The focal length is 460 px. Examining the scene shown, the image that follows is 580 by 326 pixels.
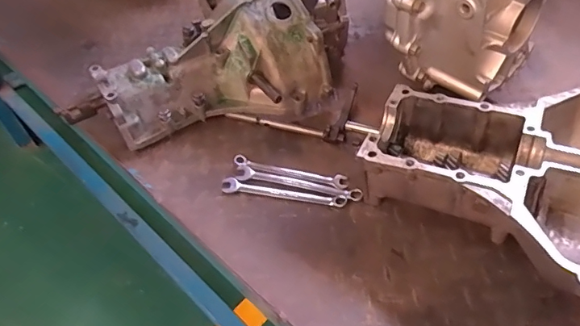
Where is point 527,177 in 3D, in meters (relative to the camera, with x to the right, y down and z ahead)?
(0.237, 0.015, 0.446)

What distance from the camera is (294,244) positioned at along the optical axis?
54.5 centimetres

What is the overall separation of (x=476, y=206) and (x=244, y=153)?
31.0 cm

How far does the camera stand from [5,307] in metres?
1.298

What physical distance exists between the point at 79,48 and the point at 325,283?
57.2 centimetres

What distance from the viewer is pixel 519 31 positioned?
1.983ft

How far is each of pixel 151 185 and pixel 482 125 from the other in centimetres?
42.3

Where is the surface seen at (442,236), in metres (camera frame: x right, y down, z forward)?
(0.183, 0.087, 0.544)

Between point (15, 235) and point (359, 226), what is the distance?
1.314 metres

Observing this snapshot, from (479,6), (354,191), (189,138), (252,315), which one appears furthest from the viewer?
(252,315)

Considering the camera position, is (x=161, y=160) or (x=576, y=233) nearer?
(x=576, y=233)

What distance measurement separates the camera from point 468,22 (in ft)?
1.771

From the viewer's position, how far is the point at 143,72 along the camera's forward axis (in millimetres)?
624

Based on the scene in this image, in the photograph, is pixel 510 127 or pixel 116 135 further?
pixel 116 135

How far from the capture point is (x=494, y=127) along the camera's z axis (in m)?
0.532

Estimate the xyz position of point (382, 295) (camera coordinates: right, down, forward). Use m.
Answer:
(0.101, 0.144, 0.500)

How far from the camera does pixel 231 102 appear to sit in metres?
0.675

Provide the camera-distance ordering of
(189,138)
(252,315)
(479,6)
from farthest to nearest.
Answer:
1. (252,315)
2. (189,138)
3. (479,6)

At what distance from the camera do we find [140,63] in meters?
0.629

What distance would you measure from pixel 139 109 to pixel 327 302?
0.358 metres

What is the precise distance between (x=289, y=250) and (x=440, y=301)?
17.6 centimetres

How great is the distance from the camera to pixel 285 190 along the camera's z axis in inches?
23.29
